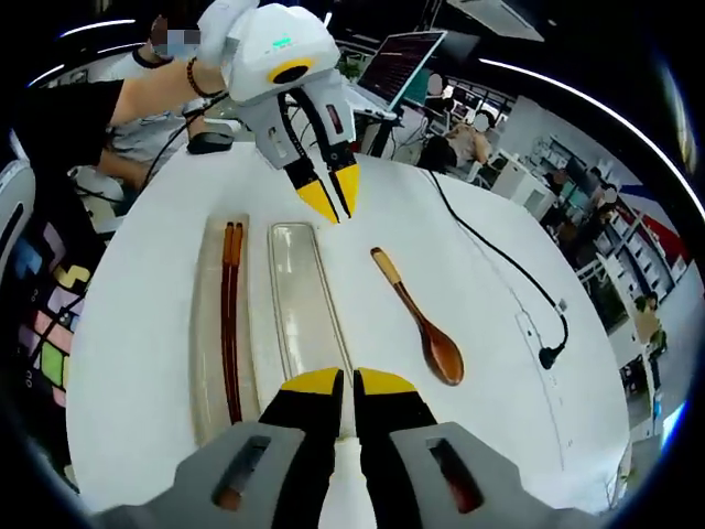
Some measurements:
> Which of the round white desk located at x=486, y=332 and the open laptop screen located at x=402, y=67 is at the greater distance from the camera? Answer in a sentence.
The open laptop screen sits farther back.
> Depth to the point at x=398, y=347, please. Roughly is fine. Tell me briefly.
Approximately 207 millimetres.
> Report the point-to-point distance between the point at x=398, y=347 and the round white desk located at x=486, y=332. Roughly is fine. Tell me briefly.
Just about 133 millimetres.
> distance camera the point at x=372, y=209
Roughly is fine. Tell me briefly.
Somewhere near 352 millimetres.
